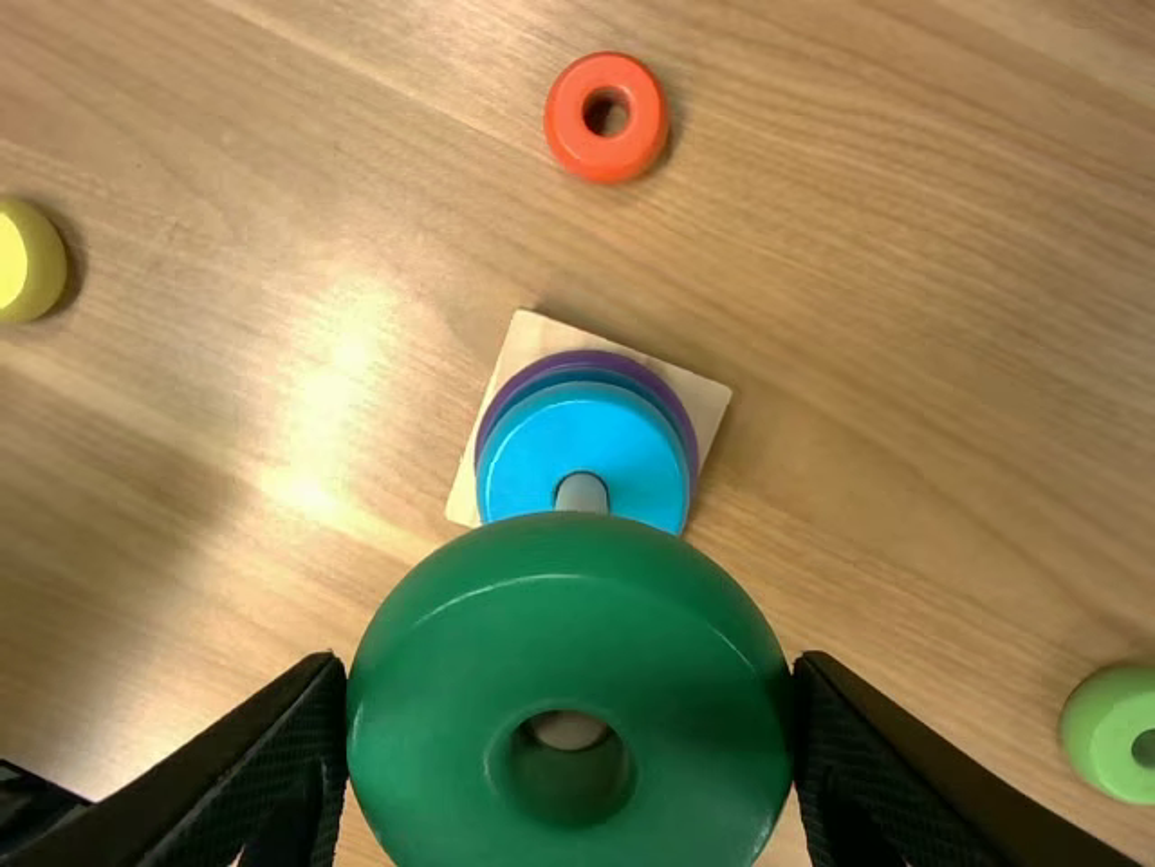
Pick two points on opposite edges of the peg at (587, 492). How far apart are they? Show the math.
Actual size: about 1.4 cm
Endpoints: (557, 490), (607, 494)
Size in the image = sqrt((607 - 557)^2 + (494 - 490)^2) = 50 px
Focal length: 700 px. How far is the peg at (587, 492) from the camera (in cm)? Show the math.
Depth = focal length * actual size / size in the image = 700 * 1.4 / 50 = 19.6 cm
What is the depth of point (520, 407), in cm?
20.5
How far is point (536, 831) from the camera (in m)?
0.090
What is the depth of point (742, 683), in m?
0.086
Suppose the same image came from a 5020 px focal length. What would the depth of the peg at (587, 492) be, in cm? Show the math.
Depth = focal length * actual size / size in the image = 5020 * 1.4 / 50 = 140.6 cm
